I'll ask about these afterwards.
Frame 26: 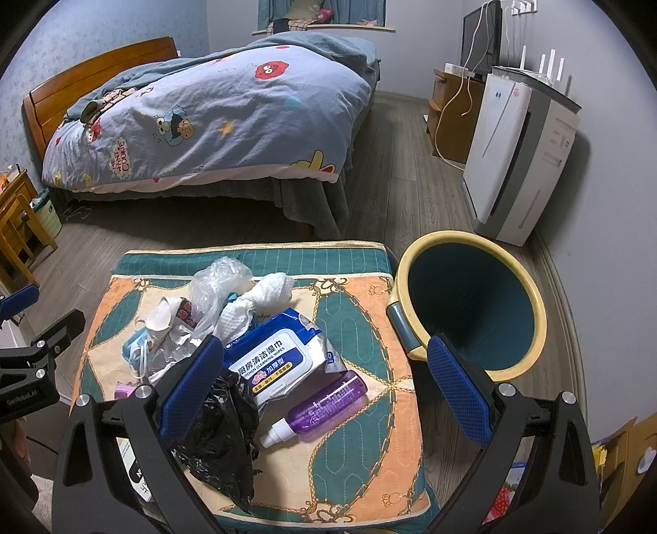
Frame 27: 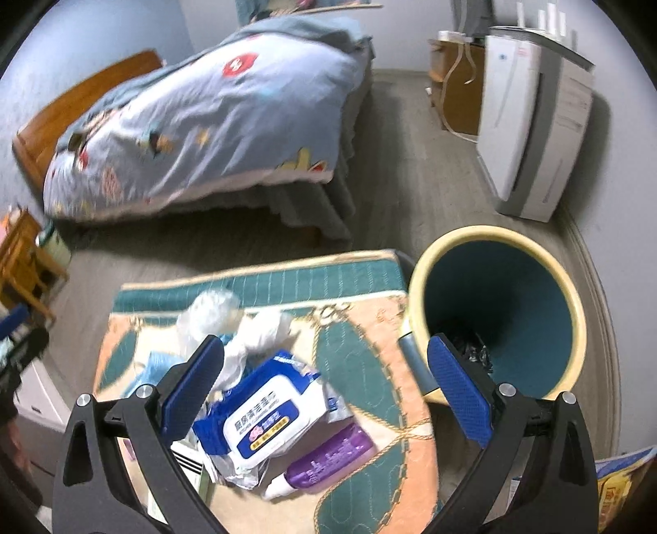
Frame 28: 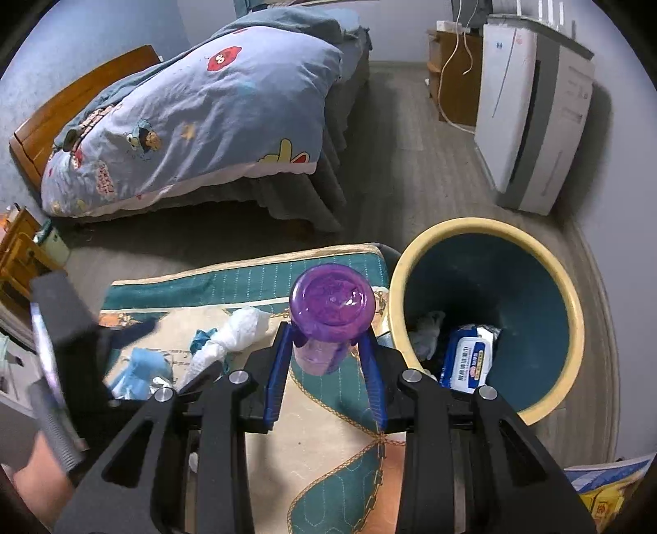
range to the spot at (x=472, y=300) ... 38.8 centimetres.
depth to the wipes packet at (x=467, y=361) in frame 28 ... 35.4 centimetres.
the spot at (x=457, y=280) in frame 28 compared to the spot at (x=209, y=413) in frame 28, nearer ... The spot at (x=209, y=413) in frame 28.
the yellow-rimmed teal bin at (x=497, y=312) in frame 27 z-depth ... 37.9 centimetres.
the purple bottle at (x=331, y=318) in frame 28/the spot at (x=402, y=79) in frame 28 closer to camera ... The purple bottle at (x=331, y=318) in frame 28.
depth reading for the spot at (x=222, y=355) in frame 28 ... 24.2 centimetres.
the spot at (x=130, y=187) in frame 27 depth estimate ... 58.2 centimetres.
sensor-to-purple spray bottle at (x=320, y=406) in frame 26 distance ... 22.6 centimetres.
